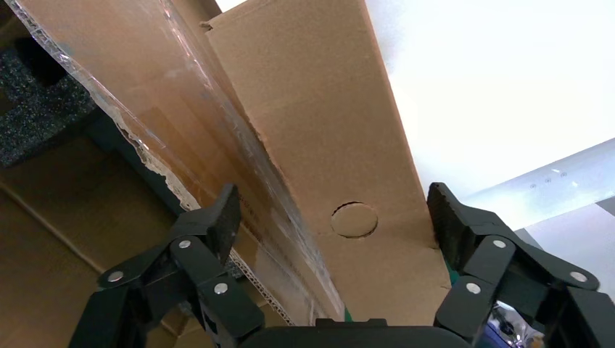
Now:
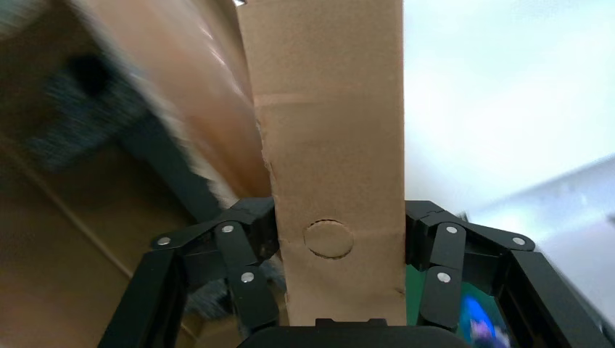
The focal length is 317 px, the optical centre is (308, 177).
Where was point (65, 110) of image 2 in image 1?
[14, 97]
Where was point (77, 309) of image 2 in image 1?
[43, 313]
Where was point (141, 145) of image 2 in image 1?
[109, 134]
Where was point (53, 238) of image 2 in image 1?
[11, 238]
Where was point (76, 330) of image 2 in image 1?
[41, 335]
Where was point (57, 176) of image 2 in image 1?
[14, 170]
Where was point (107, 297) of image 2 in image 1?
[77, 297]
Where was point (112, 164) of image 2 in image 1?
[78, 155]
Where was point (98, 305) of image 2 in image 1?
[67, 306]
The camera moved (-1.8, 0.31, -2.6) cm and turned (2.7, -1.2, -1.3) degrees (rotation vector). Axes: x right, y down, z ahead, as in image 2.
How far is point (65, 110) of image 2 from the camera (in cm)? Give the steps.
Same point in image 1: (14, 97)
Lens distortion: small
Without the rotation = (14, 97) rotated by (-2.7, 1.2, 1.3) degrees = (31, 108)
Parallax in x = 31 - 65 = -34 px
Pixels from centre = 31 - 308 = -277 px
Depth = (focal length * move right - pixels from centre * move ahead) / parallax = (317 * (-1.8) - (-277) * (-2.6)) / (-34) = (-570.6 - 720.2) / (-34) = -1290.8 / (-34) = 38.0 cm
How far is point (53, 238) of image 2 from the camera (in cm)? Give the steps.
Same point in image 1: (11, 238)
Lens distortion: small
Without the rotation = (11, 238) rotated by (-2.7, 1.2, 1.3) degrees = (19, 246)
Parallax in x = 19 - 53 = -34 px
Pixels from centre = 19 - 308 = -289 px
Depth = (focal length * move right - pixels from centre * move ahead) / parallax = (317 * (-1.8) - (-289) * (-2.6)) / (-34) = (-570.6 - 751.4) / (-34) = -1322 / (-34) = 38.9 cm
